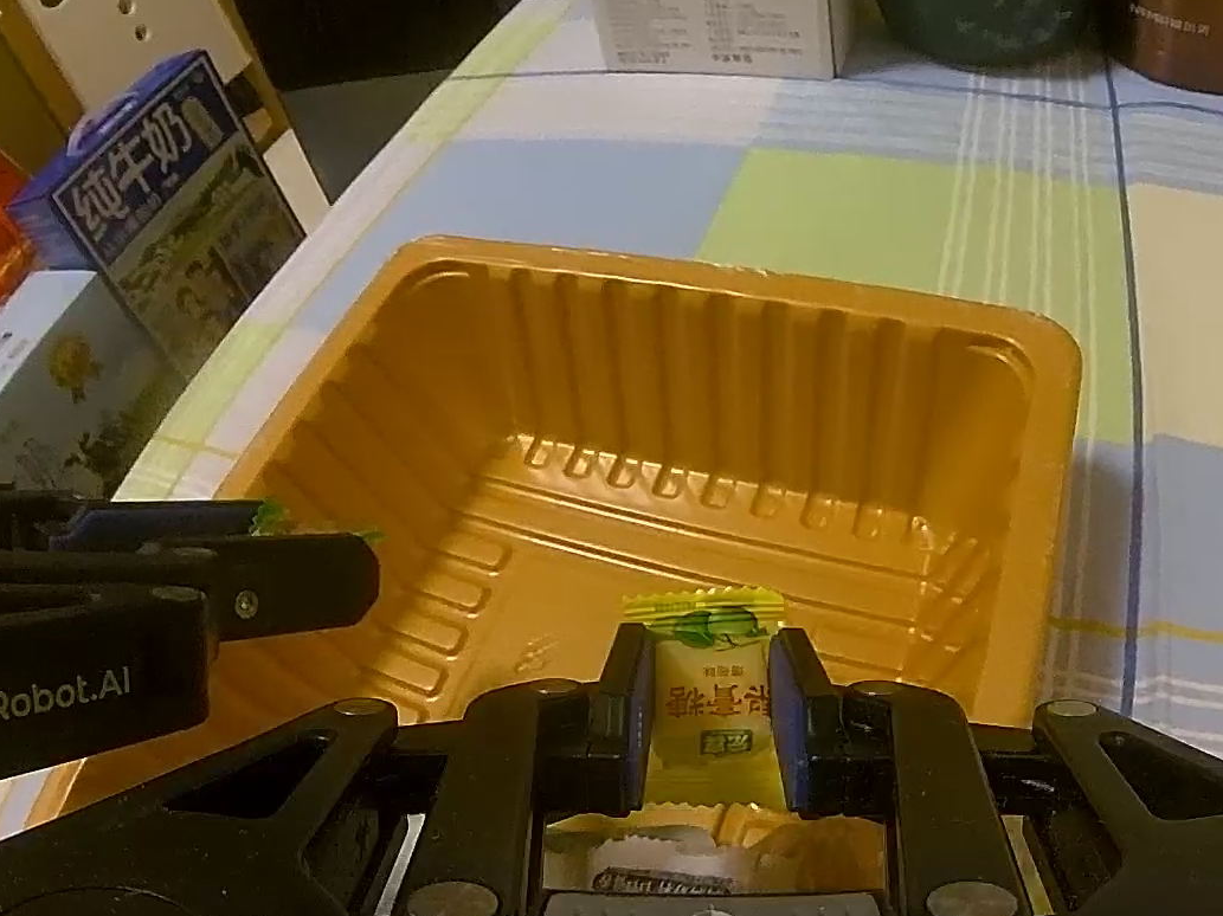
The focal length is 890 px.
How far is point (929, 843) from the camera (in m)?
0.065
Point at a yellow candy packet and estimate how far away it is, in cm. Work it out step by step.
Position in the image: (709, 753)
Endpoints: (703, 589), (703, 804)
Size in pixels = 804 - 589 = 215 px
Real size ≈ 3.5 cm
Depth = focal length × real size / size in pixels = 890 × 3.5 / 215 = 14.5 cm
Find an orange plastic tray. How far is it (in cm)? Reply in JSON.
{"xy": [558, 432], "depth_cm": 29.9}
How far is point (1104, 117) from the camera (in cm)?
38.7
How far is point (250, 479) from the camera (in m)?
0.223
